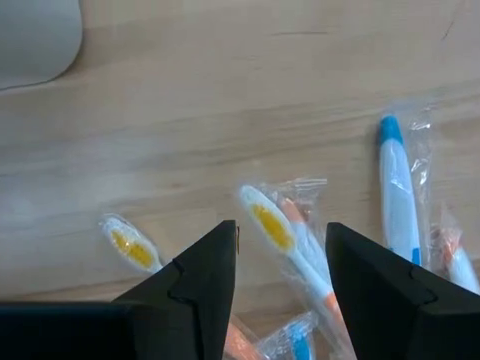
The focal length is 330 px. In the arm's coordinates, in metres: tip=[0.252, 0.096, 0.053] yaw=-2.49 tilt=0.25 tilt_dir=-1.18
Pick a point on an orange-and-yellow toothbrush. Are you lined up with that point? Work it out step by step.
Orange-and-yellow toothbrush: at (267, 222)
Spot straight below the gripper: (264, 213)
Error right in the image ≈ 0.001 m
Error up in the image ≈ -0.004 m
Image right, in the arm's axes = (cos(yaw), sin(yaw)) = (cos(-2.49), sin(-2.49)) = (-0.795, -0.606)
Image up, in the arm's axes = (-sin(yaw), cos(yaw)) = (0.606, -0.795)
Move = error right · image right + error up · image up = 0.001 · (-0.795, -0.606) + (-0.004) · (0.606, -0.795) = (-0.003, 0.003) m
Target = tip + move = (0.252, 0.096) + (-0.003, 0.003) = (0.249, 0.099) m
Distance to move = √((-0.003)² + 0.003²) = 0.004 m
Lined up (within 0.02 m)? 0.004 < 0.02, so yes
